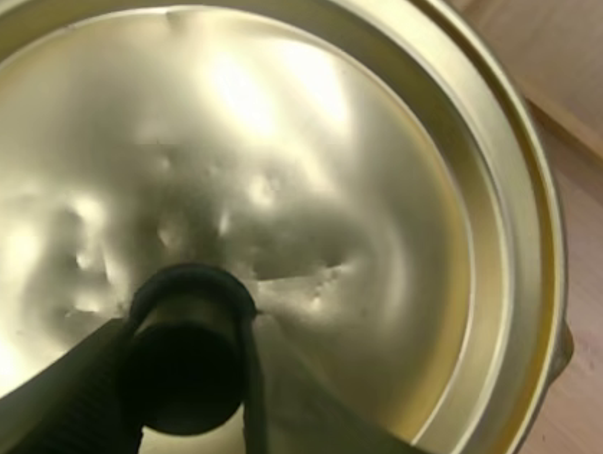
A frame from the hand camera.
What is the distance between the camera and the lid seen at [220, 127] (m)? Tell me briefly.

Roughly 0.138 metres.

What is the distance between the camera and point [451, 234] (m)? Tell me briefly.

Roughly 0.142 metres.

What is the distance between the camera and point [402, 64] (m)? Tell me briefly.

Roughly 0.134 metres.

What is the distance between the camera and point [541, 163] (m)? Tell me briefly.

Roughly 0.131 metres.

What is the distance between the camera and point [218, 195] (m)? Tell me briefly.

Roughly 0.139 metres.

